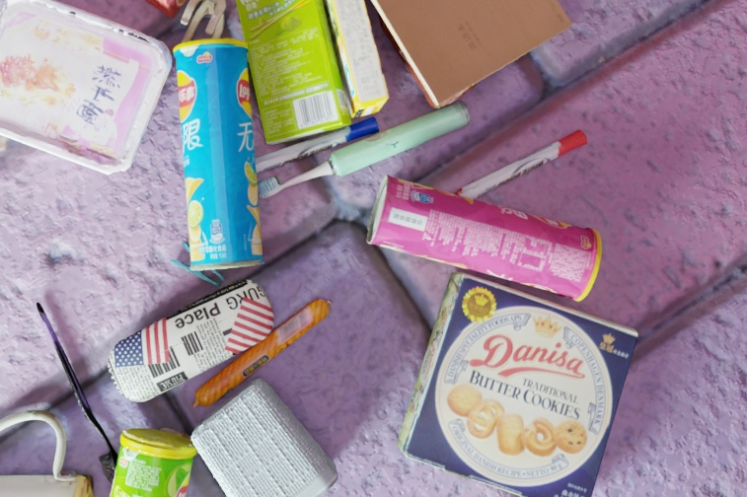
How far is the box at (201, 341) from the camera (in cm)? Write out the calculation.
Edge pixels: (112, 380), (269, 301)
True span parallel to the image plane ≈ 16.7 cm
Span in the image = √((269 - 112)² + (380 - 301)²) = 176 px
Focal length ≈ 910 px
Depth = focal length × true span / span in the image = 910 × 16.7 / 176 = 86.3 cm
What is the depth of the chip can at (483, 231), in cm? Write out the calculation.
Edge pixels: (374, 206), (599, 269)
True span parallel to the image plane ≈ 22.3 cm
Span in the image = √((599 - 374)² + (269 - 206)²) = 234 px
Depth = focal length × true span / span in the image = 910 × 22.3 / 234 = 86.7 cm
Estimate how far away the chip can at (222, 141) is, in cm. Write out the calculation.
Edge pixels: (209, 38), (228, 268)
True span parallel to the image plane ≈ 21.7 cm
Span in the image = √((228 - 209)² + (268 - 38)²) = 231 px
Depth = focal length × true span / span in the image = 910 × 21.7 / 231 = 85.5 cm
